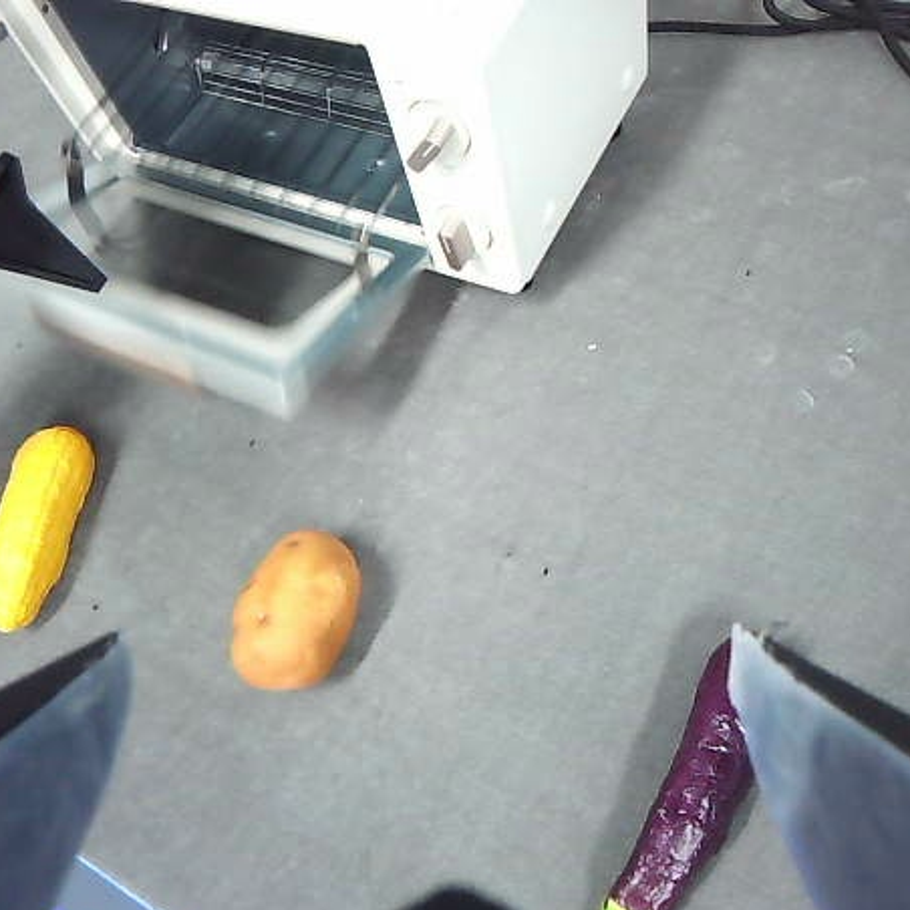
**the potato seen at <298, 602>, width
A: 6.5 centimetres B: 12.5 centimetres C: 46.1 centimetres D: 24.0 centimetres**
A

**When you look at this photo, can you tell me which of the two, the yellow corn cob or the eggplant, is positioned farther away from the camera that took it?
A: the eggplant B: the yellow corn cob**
B

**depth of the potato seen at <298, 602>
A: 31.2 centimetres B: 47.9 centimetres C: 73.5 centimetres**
B

